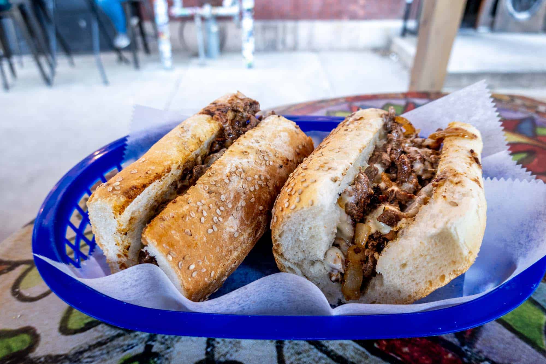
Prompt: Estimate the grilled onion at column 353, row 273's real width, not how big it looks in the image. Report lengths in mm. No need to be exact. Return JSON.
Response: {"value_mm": 9}

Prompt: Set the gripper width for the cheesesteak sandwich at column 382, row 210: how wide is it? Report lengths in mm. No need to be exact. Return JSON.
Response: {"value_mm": 99}

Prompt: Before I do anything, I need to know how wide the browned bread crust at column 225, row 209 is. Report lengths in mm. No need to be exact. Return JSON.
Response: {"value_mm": 45}

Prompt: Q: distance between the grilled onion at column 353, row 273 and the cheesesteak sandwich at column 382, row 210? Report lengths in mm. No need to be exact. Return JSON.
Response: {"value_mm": 35}

